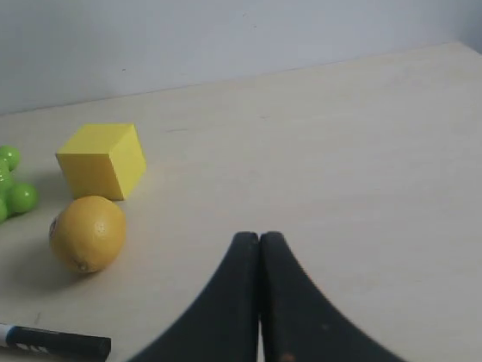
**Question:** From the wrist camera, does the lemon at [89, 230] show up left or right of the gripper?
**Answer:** left

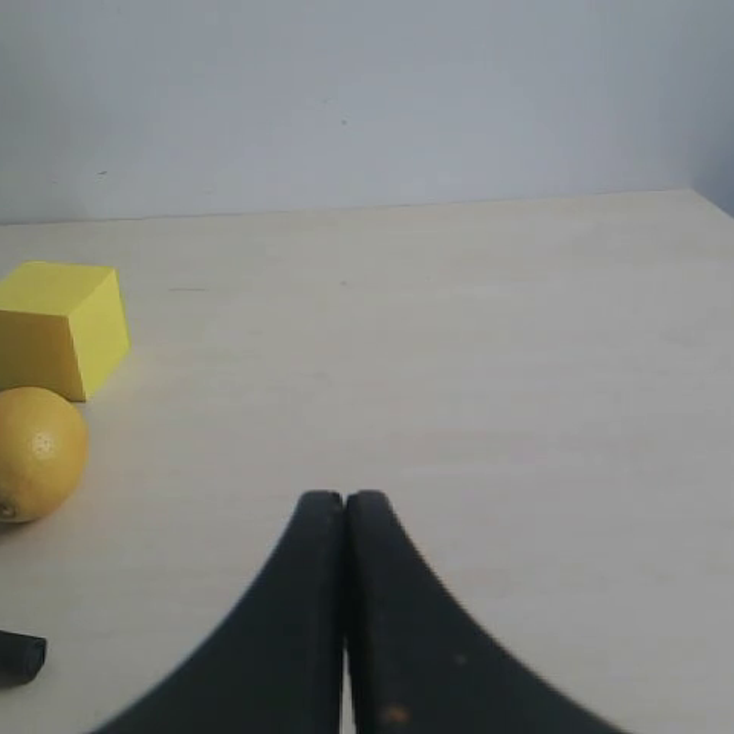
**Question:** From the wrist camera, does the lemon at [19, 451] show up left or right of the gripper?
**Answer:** left

